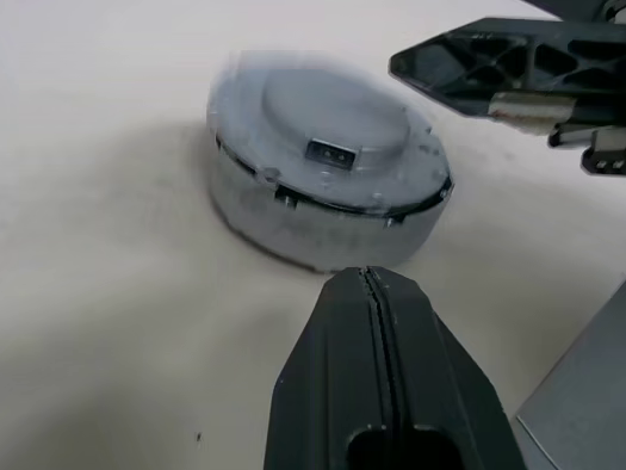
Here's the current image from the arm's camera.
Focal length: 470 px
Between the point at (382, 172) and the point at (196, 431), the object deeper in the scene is the point at (382, 172).
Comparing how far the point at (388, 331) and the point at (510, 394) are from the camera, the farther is the point at (510, 394).
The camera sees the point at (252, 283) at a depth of fifteen centimetres.
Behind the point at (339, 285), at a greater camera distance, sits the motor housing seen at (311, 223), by six centimetres.
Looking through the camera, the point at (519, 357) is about sixteen centimetres away.
